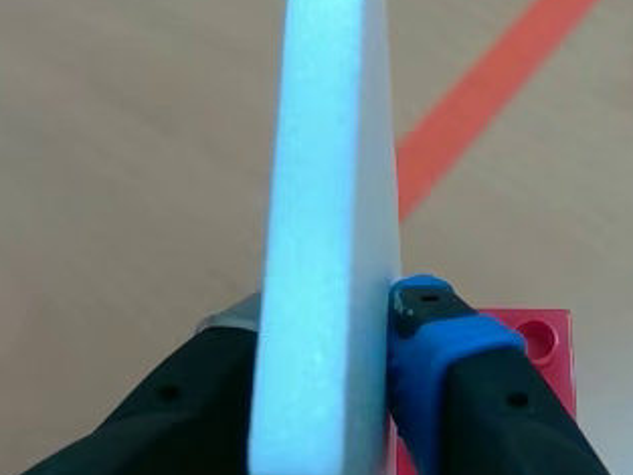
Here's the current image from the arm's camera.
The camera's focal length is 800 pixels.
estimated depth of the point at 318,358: 7.5 cm.
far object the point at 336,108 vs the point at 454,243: The point at 454,243.
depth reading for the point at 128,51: 32.0 cm.
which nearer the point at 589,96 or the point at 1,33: The point at 589,96.
